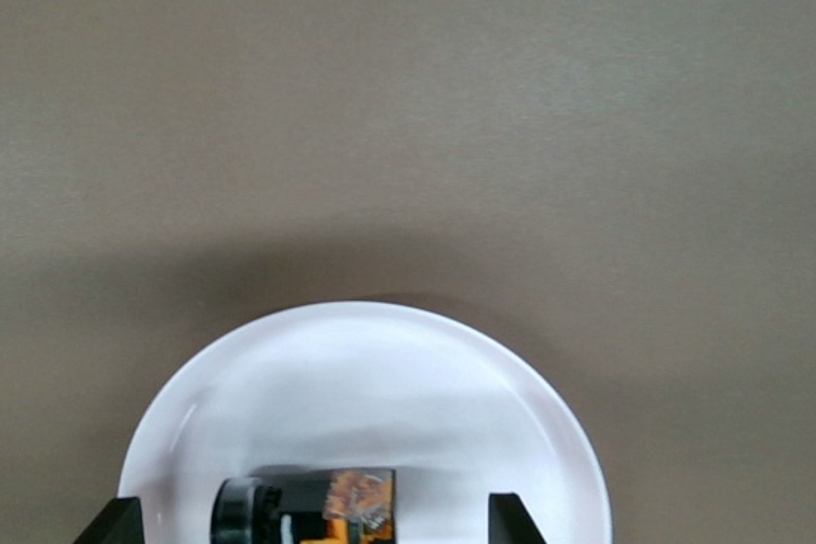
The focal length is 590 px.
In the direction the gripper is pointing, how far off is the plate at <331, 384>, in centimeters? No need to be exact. 6
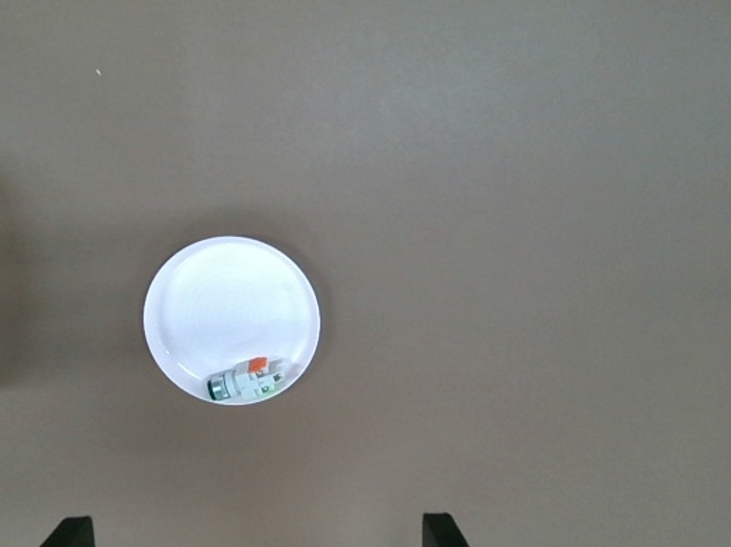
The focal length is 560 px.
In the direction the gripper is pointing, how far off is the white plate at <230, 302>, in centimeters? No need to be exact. 43
